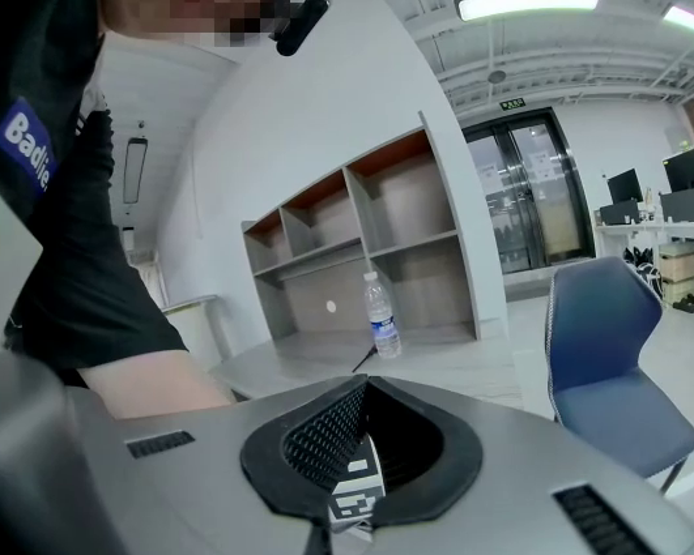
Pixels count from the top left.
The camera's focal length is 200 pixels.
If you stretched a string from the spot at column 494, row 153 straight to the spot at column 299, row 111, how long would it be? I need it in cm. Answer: About 312.3 centimetres
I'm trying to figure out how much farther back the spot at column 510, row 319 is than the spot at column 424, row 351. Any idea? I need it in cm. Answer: About 139.4 centimetres
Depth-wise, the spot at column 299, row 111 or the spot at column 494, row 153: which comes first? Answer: The spot at column 299, row 111
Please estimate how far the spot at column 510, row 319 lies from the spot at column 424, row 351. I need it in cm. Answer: About 224.6 centimetres
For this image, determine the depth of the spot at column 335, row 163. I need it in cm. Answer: About 68.2 centimetres
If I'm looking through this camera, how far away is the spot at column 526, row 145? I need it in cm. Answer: About 192.5 centimetres
